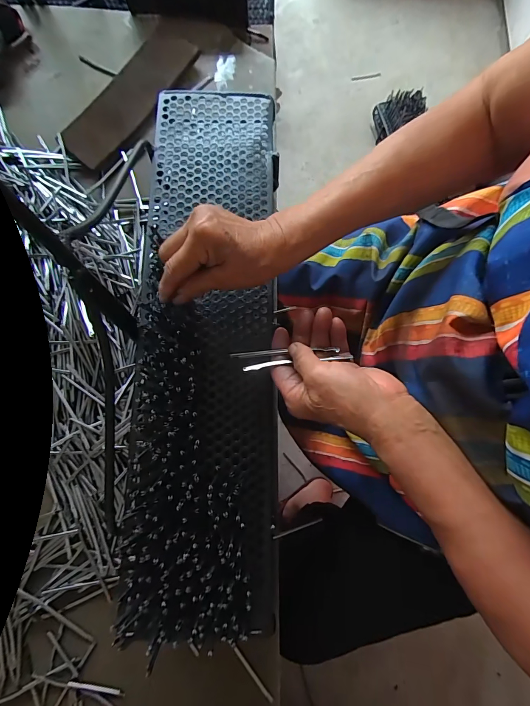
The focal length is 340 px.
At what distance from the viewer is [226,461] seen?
34.2 centimetres

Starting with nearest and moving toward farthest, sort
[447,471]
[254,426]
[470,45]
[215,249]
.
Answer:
[447,471]
[215,249]
[254,426]
[470,45]

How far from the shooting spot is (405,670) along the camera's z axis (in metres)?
0.891

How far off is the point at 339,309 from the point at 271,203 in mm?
168

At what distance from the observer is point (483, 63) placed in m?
1.136

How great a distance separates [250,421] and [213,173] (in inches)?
11.63

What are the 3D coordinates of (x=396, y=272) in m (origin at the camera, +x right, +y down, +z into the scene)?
(0.167, -0.102, 0.432)

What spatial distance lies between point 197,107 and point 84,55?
0.279 metres

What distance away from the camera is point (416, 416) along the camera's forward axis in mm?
261

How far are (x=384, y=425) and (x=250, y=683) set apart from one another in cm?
37.1

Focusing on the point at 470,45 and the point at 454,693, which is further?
the point at 470,45

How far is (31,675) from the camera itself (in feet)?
1.269

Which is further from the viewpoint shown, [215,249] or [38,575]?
[38,575]

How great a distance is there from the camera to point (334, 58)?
45.28 inches

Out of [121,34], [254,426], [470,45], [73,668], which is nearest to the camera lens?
[254,426]

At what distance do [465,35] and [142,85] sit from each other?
4.078ft

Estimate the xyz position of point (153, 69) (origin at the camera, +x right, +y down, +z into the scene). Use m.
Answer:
(-0.171, -0.434, 0.519)

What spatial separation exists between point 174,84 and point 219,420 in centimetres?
52.5

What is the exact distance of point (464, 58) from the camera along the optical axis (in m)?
1.126

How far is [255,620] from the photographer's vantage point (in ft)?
1.090

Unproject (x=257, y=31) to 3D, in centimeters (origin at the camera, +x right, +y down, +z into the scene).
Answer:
(-1.2, -52.6, 55.5)

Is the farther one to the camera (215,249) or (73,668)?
(73,668)

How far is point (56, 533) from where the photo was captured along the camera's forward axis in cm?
41.1
